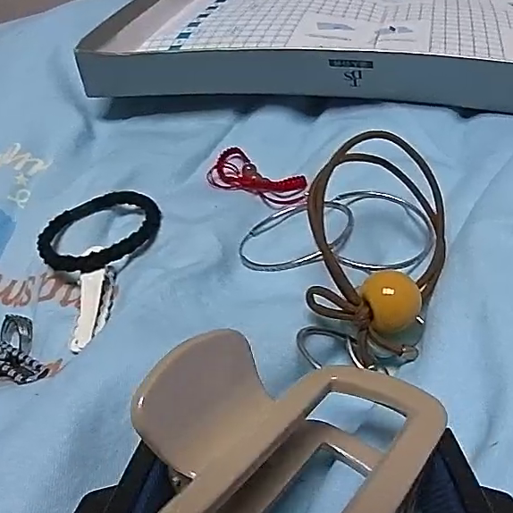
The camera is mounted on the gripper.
**Question:** To carry something from the beige clip seen at 206,411 over to the yellow bead seen at 394,298, which direction in the camera image does the arm travel, right or left?
(A) left
(B) right
**Answer:** (B) right

**Question:** If the image were wrongly displayed as its mirror image, which way would one look from the beige clip seen at 206,411 to find the yellow bead seen at 394,298, right or left?
(A) left
(B) right
**Answer:** (A) left

**Question:** Stretching a string straight from the camera to each, which of the beige clip seen at 206,411 or the yellow bead seen at 394,298 needs less string?
(A) the yellow bead
(B) the beige clip
**Answer:** (B) the beige clip

